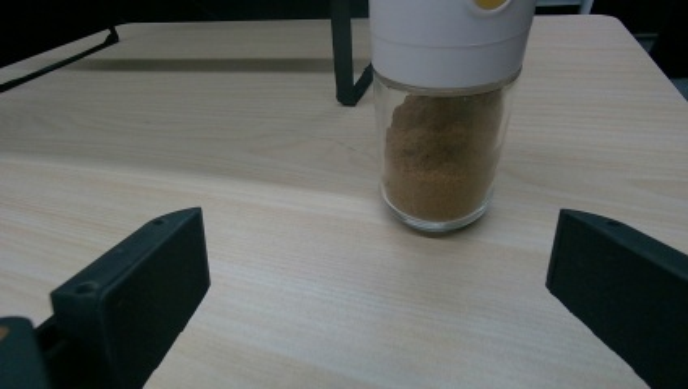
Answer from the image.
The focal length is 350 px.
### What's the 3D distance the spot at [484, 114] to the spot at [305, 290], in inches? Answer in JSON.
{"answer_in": 4.8}

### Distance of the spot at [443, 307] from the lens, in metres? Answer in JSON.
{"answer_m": 0.165}

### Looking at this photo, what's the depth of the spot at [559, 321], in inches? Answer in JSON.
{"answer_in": 6.1}

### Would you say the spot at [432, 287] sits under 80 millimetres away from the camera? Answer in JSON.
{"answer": false}

